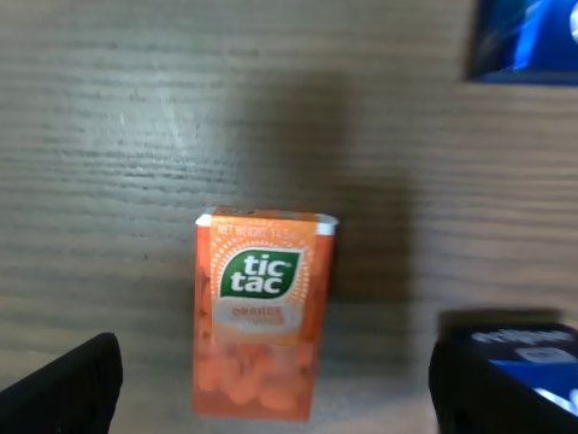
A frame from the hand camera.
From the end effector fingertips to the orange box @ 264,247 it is one inch.
